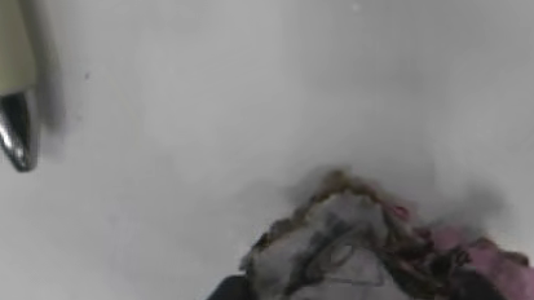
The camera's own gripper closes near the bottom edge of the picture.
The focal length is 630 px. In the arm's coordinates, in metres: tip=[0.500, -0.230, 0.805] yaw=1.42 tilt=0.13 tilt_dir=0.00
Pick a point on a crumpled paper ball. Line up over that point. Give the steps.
Crumpled paper ball: pixel (352, 260)
Where the gripper would land: (348, 292)
Offset right in the picture ≈ 0.000 m
Offset up in the picture ≈ 0.011 m
Picture right, in the arm's axes = (cos(yaw), sin(yaw)) = (cos(1.42), sin(1.42)) = (0.150, 0.989)
Picture up, in the arm's axes = (-sin(yaw), cos(yaw)) = (-0.989, 0.150)
Move = offset right × picture right + offset up × picture up = 0.000 × (0.150, 0.989) + 0.011 × (-0.989, 0.150) = (-0.011, 0.002) m
Goal = tip + move = (0.500, -0.230) + (-0.011, 0.002) = (0.489, -0.228) m
Distance to move = √((-0.011)² + 0.002²) = 0.011 m
Lined up before the move (within 0.02 m)? 0.011 < 0.02, so yes
